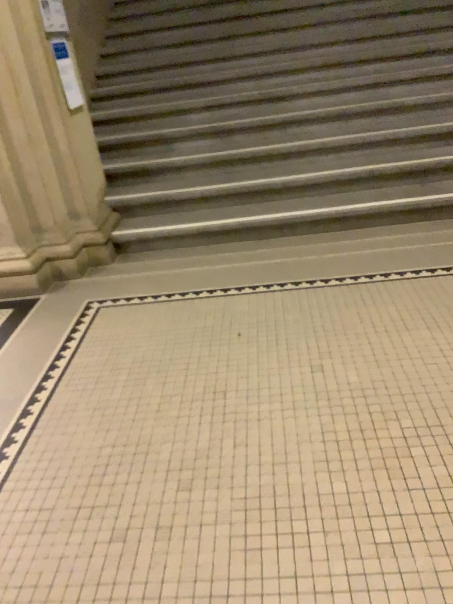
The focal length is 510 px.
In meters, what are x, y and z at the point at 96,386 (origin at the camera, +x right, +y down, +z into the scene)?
(-0.56, 0.36, 2.19)

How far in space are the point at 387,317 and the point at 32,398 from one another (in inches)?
63.9

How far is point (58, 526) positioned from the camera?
1577mm

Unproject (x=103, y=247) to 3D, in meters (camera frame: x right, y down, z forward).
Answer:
(-0.84, -0.37, 3.45)

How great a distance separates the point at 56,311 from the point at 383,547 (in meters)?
2.15

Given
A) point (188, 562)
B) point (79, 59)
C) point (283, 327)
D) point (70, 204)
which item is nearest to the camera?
point (188, 562)

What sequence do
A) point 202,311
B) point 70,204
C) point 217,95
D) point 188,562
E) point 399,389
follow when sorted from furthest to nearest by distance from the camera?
point 217,95, point 70,204, point 202,311, point 399,389, point 188,562

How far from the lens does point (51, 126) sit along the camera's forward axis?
3.09 m

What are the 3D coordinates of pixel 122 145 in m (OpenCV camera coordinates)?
(-0.85, -1.28, 4.13)

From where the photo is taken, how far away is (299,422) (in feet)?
6.05

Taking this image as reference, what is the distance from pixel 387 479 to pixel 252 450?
45cm

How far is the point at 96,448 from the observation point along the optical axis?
1.86m

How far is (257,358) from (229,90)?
2.99 m

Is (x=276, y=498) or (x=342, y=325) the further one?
(x=342, y=325)

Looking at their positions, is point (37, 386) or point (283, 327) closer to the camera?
point (37, 386)

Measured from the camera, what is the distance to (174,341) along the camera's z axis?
96.3 inches

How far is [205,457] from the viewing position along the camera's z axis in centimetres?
175

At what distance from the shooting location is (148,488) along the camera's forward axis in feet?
5.45

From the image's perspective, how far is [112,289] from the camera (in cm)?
308

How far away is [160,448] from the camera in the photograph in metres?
1.82

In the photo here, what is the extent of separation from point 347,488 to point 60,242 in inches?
94.7

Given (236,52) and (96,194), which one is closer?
(96,194)

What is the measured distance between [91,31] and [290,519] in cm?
461
